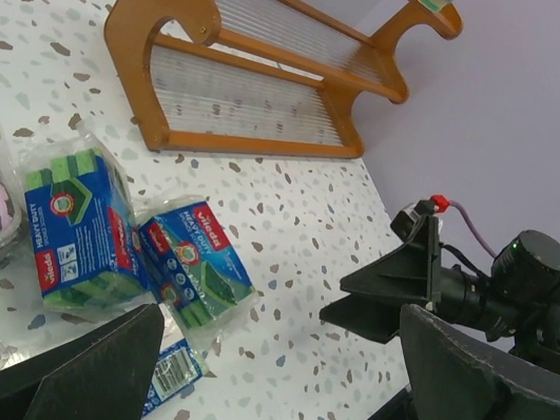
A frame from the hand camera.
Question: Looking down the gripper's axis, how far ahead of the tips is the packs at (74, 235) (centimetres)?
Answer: 13.6 centimetres

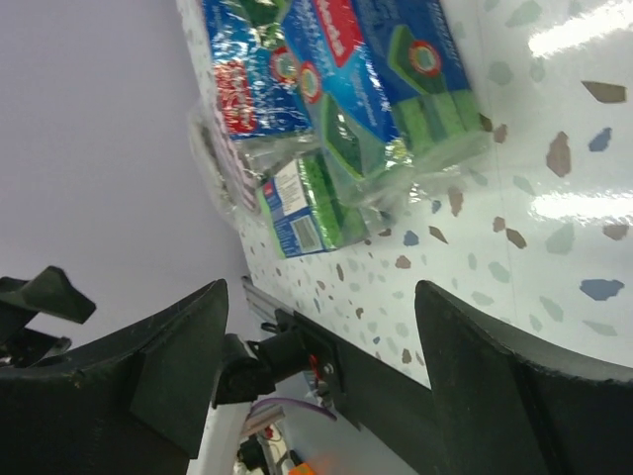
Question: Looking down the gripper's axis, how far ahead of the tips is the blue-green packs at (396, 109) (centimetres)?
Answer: 8.9 centimetres

